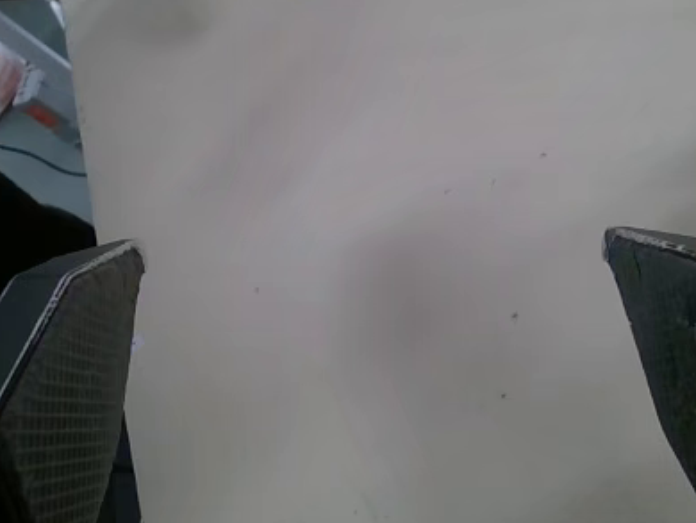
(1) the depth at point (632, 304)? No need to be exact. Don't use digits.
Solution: Ninety-seven millimetres.
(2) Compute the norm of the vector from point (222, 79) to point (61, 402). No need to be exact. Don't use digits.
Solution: One hundred fifty-six millimetres.
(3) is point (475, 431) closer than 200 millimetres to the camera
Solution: Yes.
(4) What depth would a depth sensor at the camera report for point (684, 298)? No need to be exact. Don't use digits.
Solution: Eighty-three millimetres.
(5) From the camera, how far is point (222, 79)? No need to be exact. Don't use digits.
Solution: Two hundred ten millimetres.
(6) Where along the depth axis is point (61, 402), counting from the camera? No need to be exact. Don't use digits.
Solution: Seventy-one millimetres.
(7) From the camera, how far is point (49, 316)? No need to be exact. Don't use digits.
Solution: Seventy-one millimetres.
